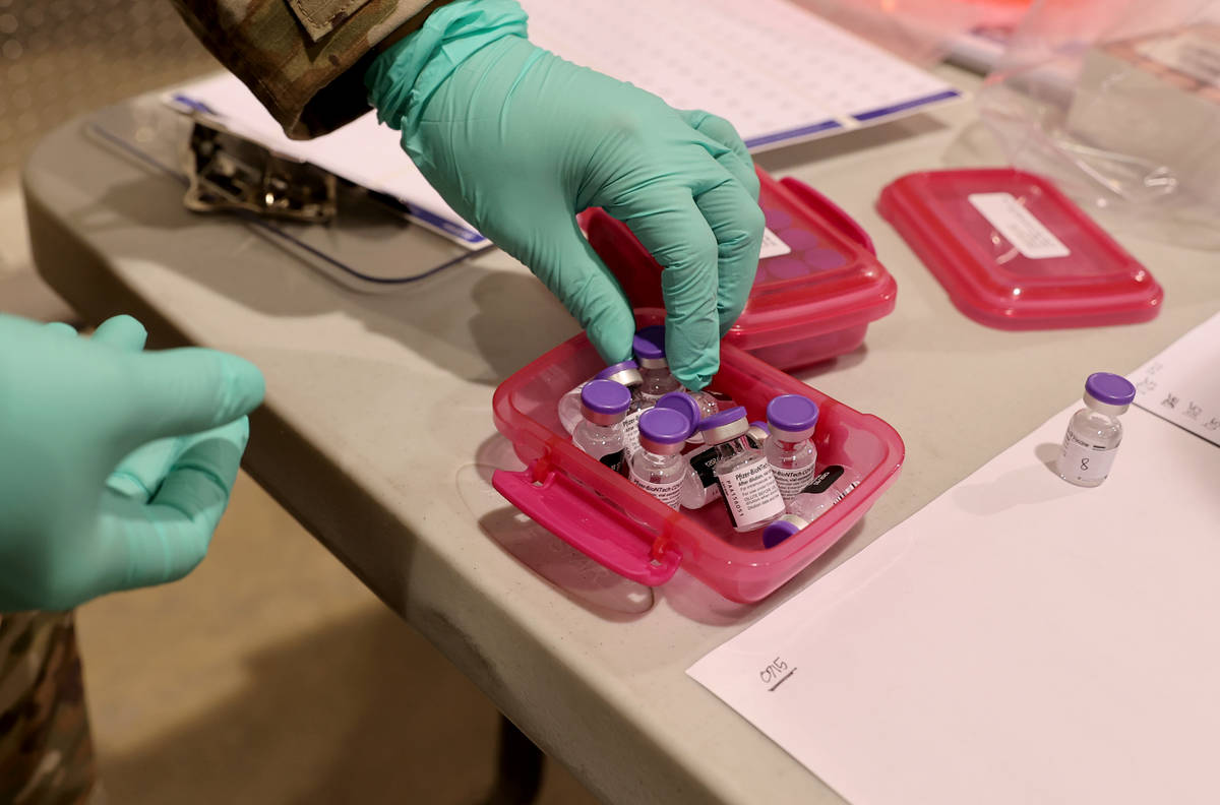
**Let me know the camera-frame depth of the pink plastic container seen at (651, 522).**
451 mm

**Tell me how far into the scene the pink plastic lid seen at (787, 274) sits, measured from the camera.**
544 mm

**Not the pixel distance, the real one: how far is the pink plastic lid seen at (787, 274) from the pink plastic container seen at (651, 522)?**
135 mm

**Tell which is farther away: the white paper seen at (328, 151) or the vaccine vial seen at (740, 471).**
the white paper

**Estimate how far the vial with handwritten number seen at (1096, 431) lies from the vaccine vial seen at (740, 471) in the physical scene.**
128 mm

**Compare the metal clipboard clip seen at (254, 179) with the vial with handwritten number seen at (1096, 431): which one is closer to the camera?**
the vial with handwritten number

